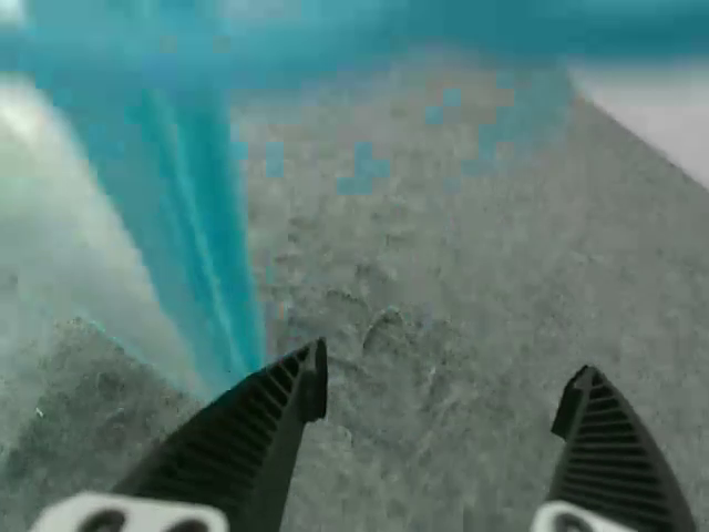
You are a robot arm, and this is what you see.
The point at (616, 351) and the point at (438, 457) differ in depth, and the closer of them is the point at (438, 457).
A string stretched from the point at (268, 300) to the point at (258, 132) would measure 12.9 cm.
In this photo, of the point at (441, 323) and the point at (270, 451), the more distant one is the point at (441, 323).
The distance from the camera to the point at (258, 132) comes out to 35.8 cm.
